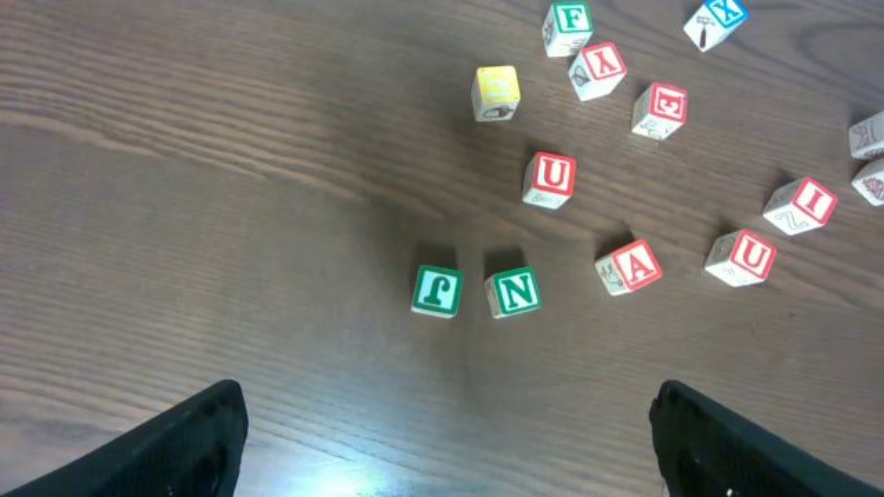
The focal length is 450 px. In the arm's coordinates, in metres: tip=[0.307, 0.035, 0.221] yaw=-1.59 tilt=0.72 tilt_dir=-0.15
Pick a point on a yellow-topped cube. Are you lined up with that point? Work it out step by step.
Yellow-topped cube: pixel (495, 91)
Spot straight below the gripper: (405, 378)
Gap right in the picture ~ 0.062 m
Gap up in the picture ~ 0.213 m
Picture right, in the arm's axes = (cos(yaw), sin(yaw)) = (cos(-1.59), sin(-1.59)) = (-0.019, -1.000)
Picture up, in the arm's axes = (-sin(yaw), cos(yaw)) = (1.000, -0.019)
Move = gap right * picture right + gap up * picture up = 0.062 * (-0.019, -1.000) + 0.213 * (1.000, -0.019) = (0.212, -0.066) m
New position = tip + move = (0.307, 0.035) + (0.212, -0.066) = (0.519, -0.031) m
Length of the move = sqrt(0.212**2 + (-0.066)**2) = 0.222 m
Lined up (within 0.02 m)? 0.222 >= 0.02, so no
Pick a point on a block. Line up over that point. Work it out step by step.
Block: pixel (799, 207)
Spot straight below the gripper: (405, 378)
Gap right in the picture ~ 0.300 m
Gap up in the picture ~ 0.129 m
Picture right, in the arm's axes = (cos(yaw), sin(yaw)) = (cos(-1.59), sin(-1.59)) = (-0.019, -1.000)
Picture up, in the arm's axes = (-sin(yaw), cos(yaw)) = (1.000, -0.019)
Move = gap right * picture right + gap up * picture up = 0.300 * (-0.019, -1.000) + 0.129 * (1.000, -0.019) = (0.123, -0.302) m
New position = tip + move = (0.307, 0.035) + (0.123, -0.302) = (0.430, -0.267) m
Length of the move = sqrt(0.123**2 + (-0.302)**2) = 0.326 m
Lined up already (within 0.02 m)? 0.326 >= 0.02, so no
